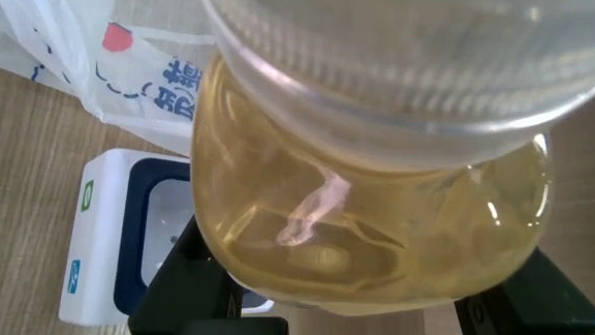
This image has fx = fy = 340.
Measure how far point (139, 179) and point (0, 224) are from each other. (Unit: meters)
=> ~0.086 meters
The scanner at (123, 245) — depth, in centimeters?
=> Somewhere near 17.8 centimeters.
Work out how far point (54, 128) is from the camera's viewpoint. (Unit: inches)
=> It's about 8.7 inches away.
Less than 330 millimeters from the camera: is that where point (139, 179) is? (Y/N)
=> Y
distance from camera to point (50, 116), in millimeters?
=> It's about 222 millimeters away.
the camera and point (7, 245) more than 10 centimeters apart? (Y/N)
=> Y
